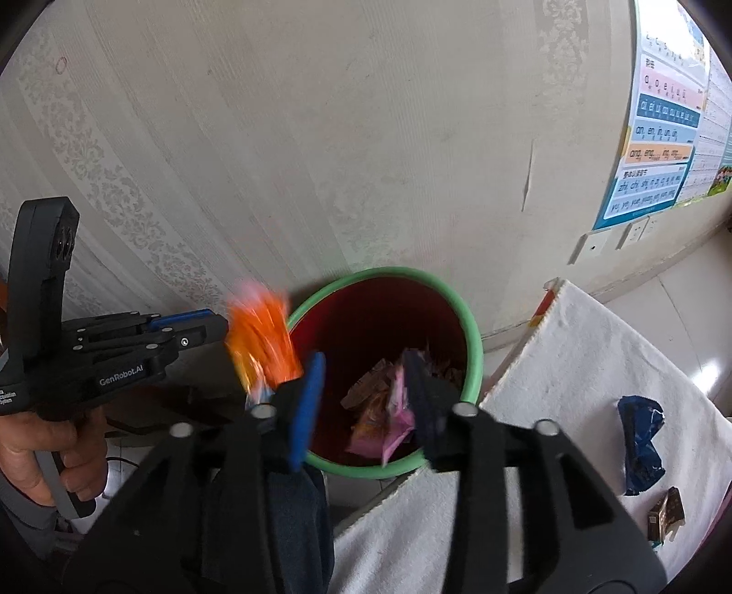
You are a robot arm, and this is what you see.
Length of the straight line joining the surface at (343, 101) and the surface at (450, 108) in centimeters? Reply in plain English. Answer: ~10.1 cm
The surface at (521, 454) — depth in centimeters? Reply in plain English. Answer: Roughly 6.2 cm.
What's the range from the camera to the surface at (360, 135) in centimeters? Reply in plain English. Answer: Estimated at 23.6 cm.
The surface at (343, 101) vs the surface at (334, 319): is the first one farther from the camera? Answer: No
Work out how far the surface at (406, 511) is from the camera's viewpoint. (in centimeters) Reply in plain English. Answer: It's roughly 20.7 cm from the lens.
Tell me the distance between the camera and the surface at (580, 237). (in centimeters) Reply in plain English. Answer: It's 40.4 cm away.
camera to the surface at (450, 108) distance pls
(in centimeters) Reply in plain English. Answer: Depth: 22.1 cm.
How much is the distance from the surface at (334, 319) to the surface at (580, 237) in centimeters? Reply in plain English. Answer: Roughly 46.5 cm.
